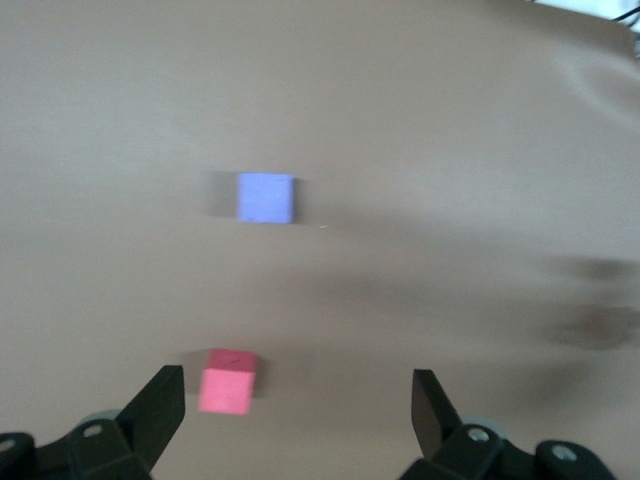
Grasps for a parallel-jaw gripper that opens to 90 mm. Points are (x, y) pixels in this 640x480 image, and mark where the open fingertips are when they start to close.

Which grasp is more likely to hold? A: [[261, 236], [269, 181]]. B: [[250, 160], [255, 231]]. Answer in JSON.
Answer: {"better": "B", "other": "finger_hits_object"}

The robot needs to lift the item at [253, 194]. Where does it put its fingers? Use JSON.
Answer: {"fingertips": [[234, 195], [297, 198]]}

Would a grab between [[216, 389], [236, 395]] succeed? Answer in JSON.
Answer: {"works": false, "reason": "too_narrow"}

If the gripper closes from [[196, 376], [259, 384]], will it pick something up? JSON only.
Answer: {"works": true}

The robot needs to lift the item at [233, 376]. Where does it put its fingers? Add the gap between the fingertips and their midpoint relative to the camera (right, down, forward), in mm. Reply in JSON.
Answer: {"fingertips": [[198, 377], [258, 382]], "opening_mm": 81, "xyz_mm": [-129, 185, 527]}

